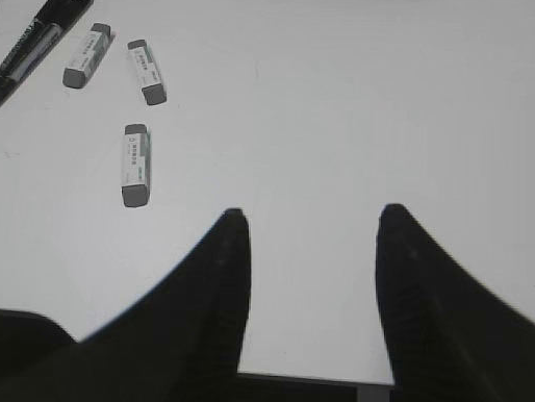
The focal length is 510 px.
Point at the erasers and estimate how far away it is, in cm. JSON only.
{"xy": [136, 164], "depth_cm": 35.4}
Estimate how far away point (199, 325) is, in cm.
7.3
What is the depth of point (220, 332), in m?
0.086
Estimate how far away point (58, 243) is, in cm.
32.9
